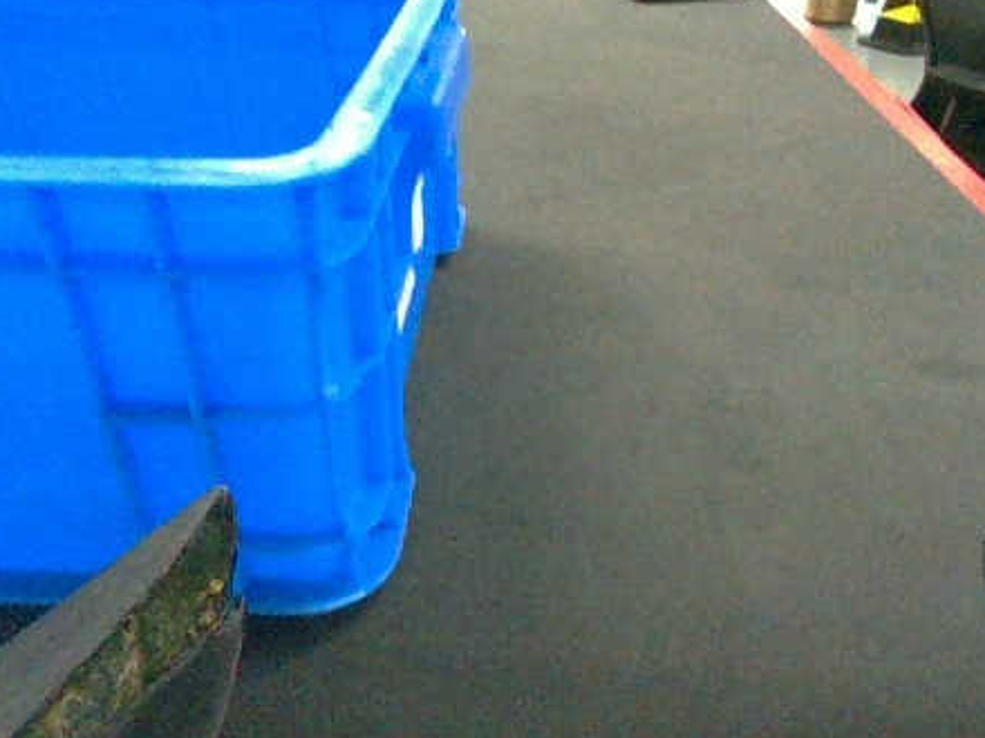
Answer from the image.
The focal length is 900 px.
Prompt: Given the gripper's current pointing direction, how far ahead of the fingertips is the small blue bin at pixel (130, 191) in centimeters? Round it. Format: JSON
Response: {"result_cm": 13}

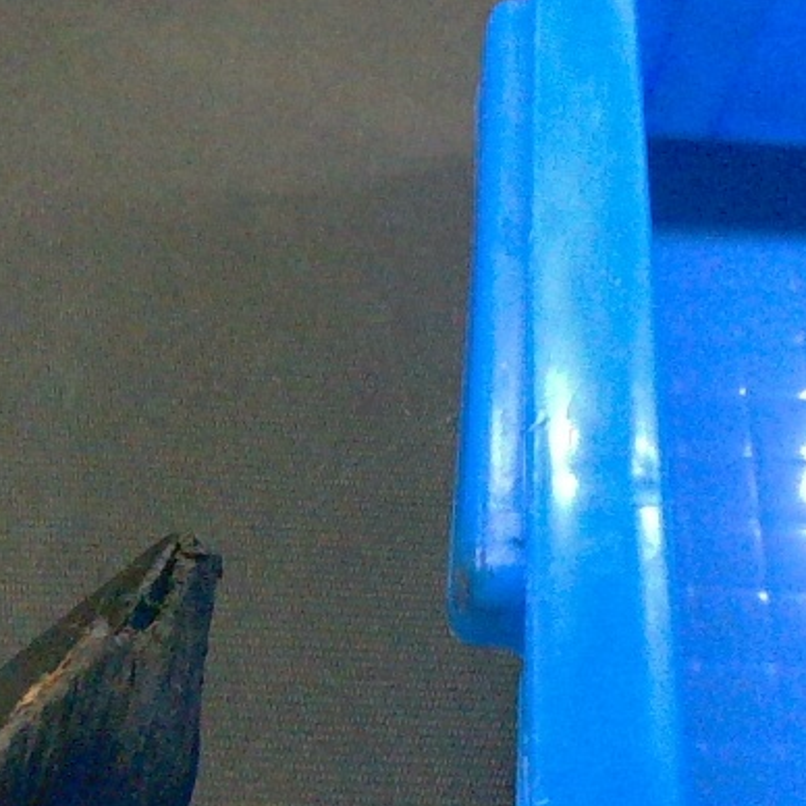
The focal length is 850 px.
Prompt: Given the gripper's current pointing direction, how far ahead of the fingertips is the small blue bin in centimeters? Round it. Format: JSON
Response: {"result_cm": 20}

